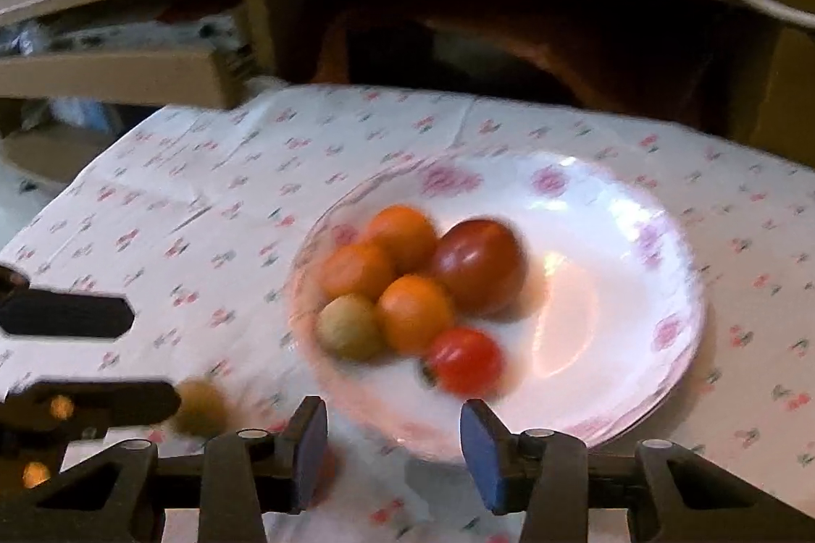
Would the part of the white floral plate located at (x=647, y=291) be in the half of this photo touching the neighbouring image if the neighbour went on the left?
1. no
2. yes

1. no

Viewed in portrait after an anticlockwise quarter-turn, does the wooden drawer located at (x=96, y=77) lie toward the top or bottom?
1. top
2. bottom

2. bottom

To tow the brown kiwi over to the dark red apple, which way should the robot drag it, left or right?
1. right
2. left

1. right

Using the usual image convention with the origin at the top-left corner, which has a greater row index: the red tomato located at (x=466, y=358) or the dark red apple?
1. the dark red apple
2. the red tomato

2. the red tomato

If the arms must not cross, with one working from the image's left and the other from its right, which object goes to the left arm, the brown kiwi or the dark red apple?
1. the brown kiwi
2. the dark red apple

1. the brown kiwi

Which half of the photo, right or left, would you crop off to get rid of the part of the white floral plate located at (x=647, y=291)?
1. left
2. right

2. right

